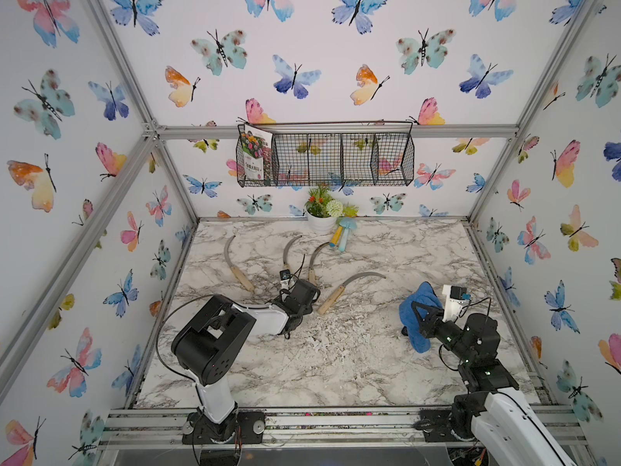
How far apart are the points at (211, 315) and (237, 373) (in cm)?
41.5
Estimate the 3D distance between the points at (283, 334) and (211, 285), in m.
0.445
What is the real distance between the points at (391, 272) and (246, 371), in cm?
58.6
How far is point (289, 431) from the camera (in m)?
0.757
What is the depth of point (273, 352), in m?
0.879
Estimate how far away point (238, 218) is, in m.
1.268
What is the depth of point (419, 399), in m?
0.802
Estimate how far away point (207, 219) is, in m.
1.268
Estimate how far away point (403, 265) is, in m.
1.087
